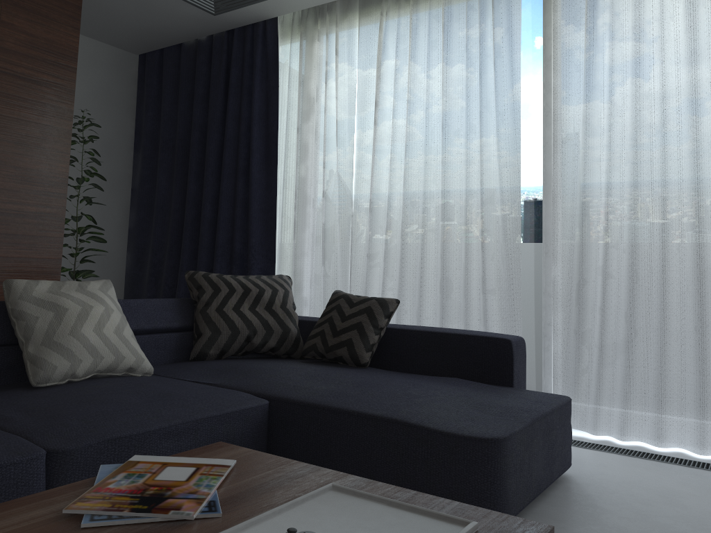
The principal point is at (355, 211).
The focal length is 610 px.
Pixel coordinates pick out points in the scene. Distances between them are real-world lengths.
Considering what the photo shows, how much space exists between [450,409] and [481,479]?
1.05 feet

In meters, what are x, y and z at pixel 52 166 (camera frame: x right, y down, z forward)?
(-1.73, -0.26, 3.50)

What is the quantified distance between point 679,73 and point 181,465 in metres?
2.82

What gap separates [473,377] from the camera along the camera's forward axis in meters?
2.70

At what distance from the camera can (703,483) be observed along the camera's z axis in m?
2.34

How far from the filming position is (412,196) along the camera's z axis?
3.71 meters

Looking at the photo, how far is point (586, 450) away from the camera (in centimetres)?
274

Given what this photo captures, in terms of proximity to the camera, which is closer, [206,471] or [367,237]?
[206,471]

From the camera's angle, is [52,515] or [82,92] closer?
[52,515]

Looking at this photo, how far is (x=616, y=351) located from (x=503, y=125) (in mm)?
1324

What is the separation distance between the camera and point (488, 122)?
3479 mm

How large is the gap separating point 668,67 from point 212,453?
8.86 feet

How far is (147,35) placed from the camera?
15.7ft

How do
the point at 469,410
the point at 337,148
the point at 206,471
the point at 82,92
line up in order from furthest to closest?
1. the point at 82,92
2. the point at 337,148
3. the point at 469,410
4. the point at 206,471

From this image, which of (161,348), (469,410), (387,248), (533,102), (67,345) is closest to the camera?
(469,410)

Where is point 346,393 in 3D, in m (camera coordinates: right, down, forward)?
(-0.03, 0.66, 2.24)

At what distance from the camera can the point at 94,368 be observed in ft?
7.53

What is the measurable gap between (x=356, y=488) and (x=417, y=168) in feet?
8.83

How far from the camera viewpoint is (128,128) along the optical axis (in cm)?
514

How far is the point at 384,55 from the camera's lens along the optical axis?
388 centimetres

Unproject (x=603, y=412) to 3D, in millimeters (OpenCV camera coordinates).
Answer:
(1195, 967, 2954)

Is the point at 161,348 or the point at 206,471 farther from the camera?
the point at 161,348

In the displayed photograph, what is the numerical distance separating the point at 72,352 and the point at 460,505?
65.4 inches
